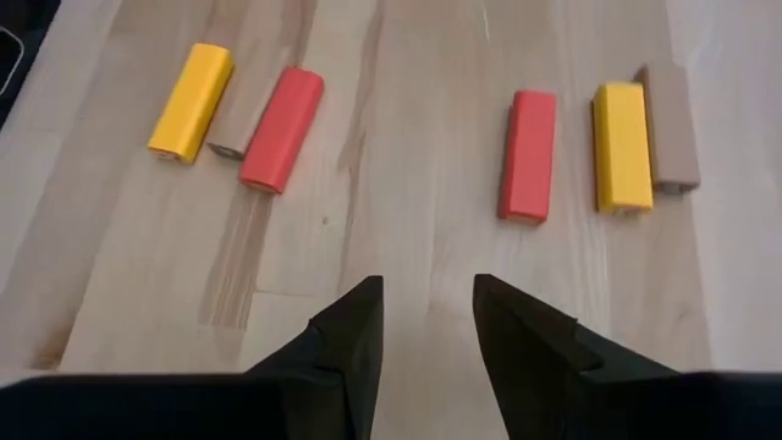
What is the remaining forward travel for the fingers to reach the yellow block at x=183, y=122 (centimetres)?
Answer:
13.9
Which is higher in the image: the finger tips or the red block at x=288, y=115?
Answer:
the red block at x=288, y=115
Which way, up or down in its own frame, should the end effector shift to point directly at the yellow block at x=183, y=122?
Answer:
up
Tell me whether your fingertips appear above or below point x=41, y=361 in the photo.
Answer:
above
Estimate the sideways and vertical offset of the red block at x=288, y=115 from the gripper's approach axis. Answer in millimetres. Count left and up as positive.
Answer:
[71, 33]
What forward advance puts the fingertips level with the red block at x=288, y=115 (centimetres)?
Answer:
13.8
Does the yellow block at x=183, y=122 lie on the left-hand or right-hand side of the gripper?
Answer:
left
